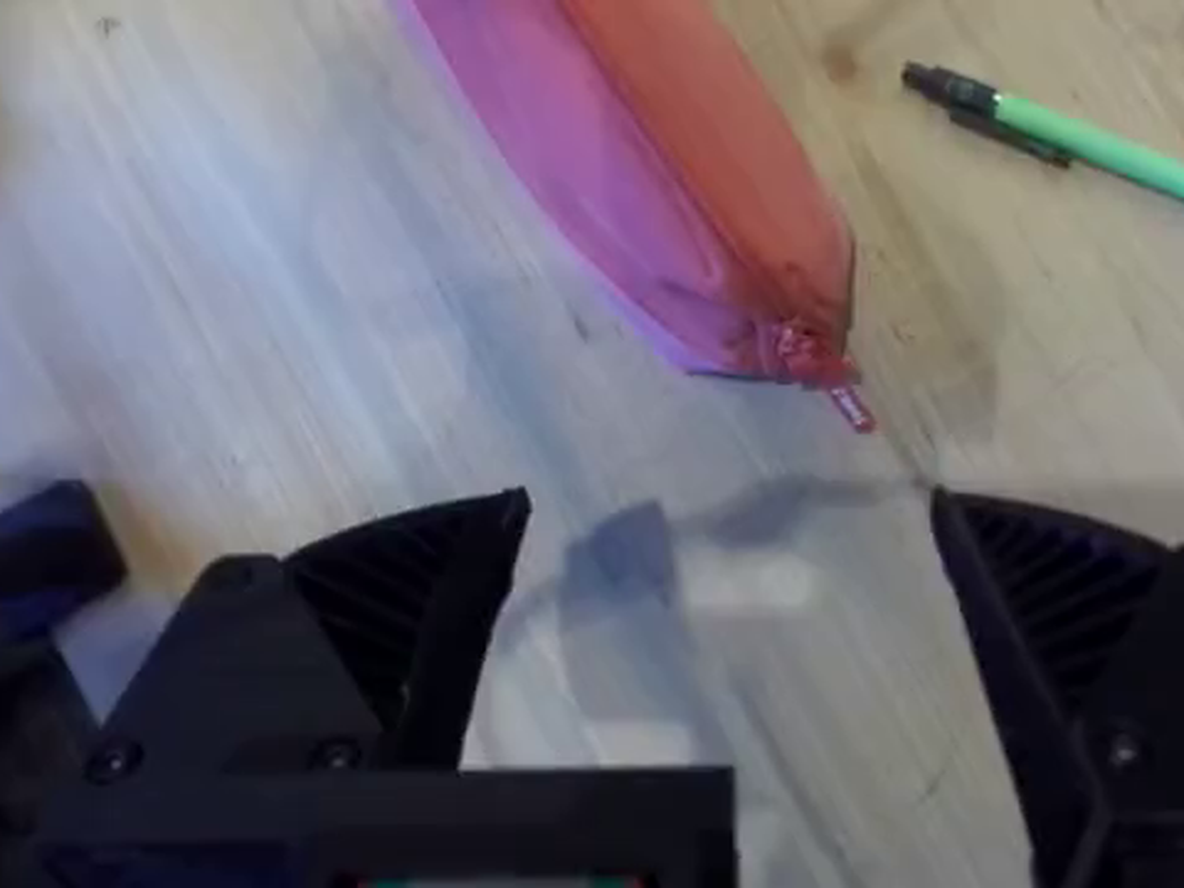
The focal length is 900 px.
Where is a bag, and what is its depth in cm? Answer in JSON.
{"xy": [610, 85], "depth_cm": 23.8}
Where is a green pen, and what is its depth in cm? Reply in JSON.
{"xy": [1054, 136], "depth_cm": 30.2}
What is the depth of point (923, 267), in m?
0.31
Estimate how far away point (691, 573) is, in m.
0.32
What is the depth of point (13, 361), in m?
0.35
